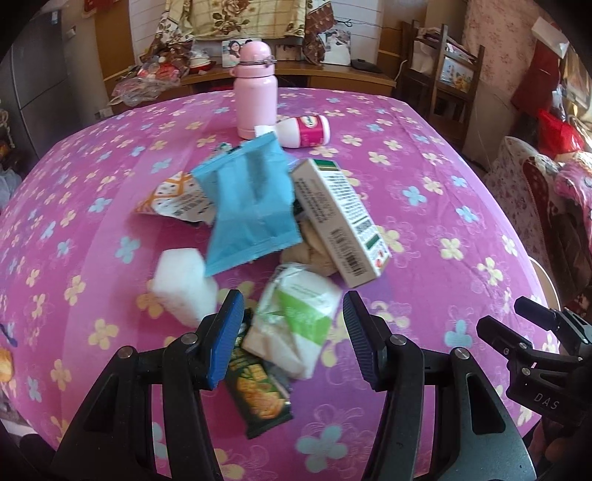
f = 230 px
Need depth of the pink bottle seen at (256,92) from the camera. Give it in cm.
28.3 cm or so.
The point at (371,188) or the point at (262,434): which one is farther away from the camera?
The point at (371,188), by depth.
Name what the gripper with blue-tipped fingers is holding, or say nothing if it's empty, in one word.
Nothing
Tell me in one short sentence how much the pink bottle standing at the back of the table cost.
I can't tell the bottle's price from the photo.
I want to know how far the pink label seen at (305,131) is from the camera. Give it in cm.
Depth: 30.1 cm.
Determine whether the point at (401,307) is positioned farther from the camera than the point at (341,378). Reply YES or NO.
YES
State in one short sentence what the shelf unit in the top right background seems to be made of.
It seems to be made of wood.
